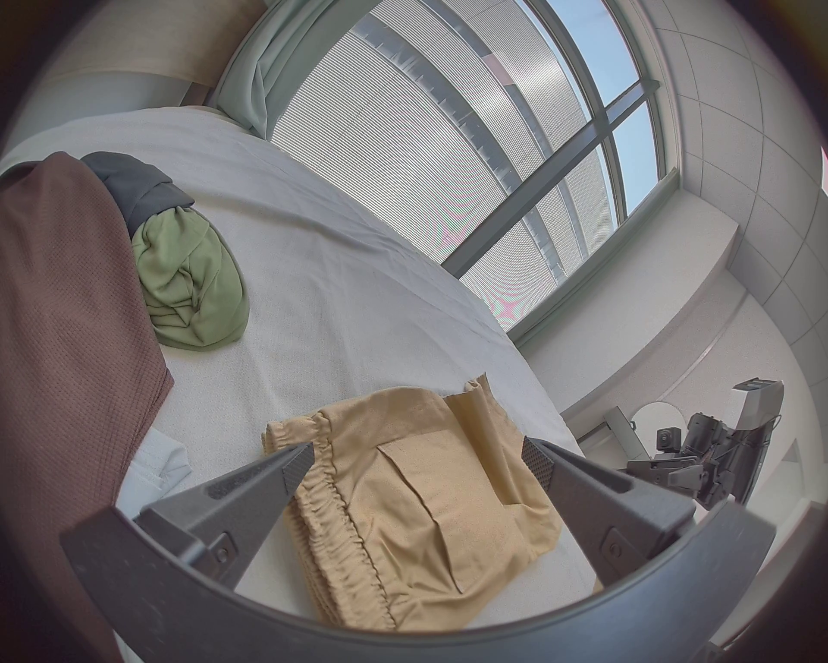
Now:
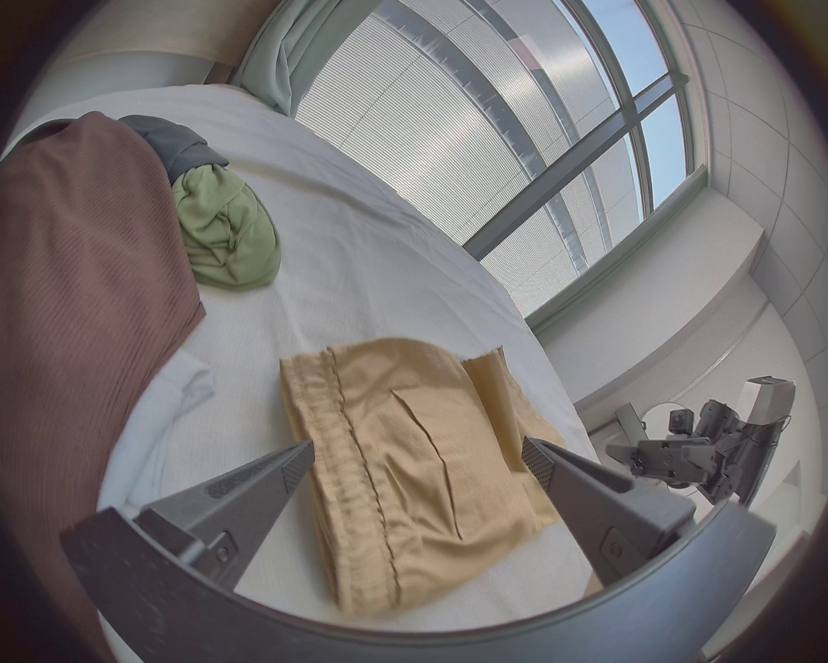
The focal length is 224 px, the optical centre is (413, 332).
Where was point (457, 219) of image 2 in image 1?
[435, 236]
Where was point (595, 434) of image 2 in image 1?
[585, 440]
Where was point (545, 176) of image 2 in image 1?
[521, 190]
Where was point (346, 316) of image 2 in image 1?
[322, 366]
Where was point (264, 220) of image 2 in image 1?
[230, 270]
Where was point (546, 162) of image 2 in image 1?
[521, 176]
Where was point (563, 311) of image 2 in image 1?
[544, 322]
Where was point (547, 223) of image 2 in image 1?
[524, 235]
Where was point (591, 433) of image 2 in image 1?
[581, 439]
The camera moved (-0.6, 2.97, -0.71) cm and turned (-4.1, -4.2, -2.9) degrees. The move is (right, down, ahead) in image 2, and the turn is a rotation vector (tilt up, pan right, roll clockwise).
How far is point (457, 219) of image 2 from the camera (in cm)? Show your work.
Same point in image 1: (435, 236)
Lens distortion: too large to triangulate
Estimated depth ≈ 128.8 cm
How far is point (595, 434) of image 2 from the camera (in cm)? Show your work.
Same point in image 1: (585, 440)
Lens distortion: too large to triangulate
Estimated depth ≈ 177.2 cm
